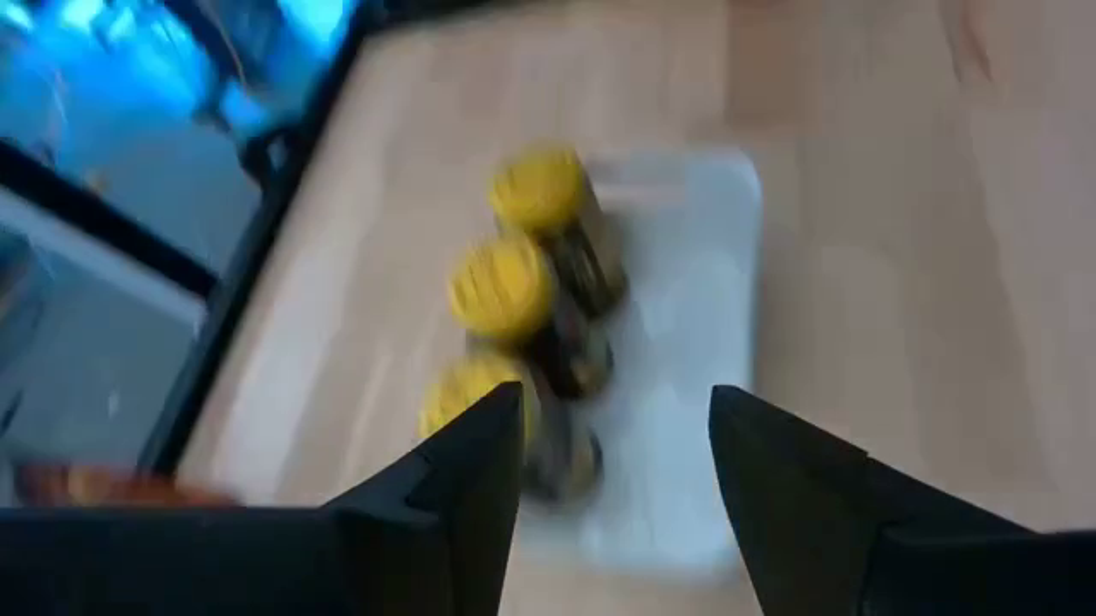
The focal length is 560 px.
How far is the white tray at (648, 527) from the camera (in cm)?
28.5
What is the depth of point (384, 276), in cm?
43.1
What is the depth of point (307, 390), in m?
0.40
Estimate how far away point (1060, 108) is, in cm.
31.7
